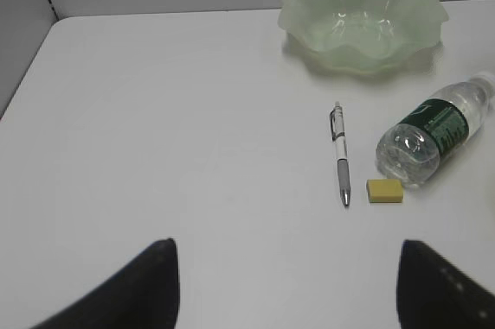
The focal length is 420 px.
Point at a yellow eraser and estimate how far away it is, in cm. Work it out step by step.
Location: (382, 189)
Edge pixels: (368, 190), (402, 190)
Apparent size = 402 - 368 = 34 px
Real size: about 3.3 cm
Depth = focal length * real size / apparent size = 420 * 3.3 / 34 = 40.8 cm
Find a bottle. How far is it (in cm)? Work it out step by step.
Location: (414, 148)
Edge pixels: (419, 105), (459, 145)
Apparent size = sqrt((459 - 419)^2 + (145 - 105)^2) = 57 px
Real size: about 5.5 cm
Depth = focal length * real size / apparent size = 420 * 5.5 / 57 = 40.5 cm
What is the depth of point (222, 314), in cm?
34.5
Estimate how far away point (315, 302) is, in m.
0.350
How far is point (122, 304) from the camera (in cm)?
8.4
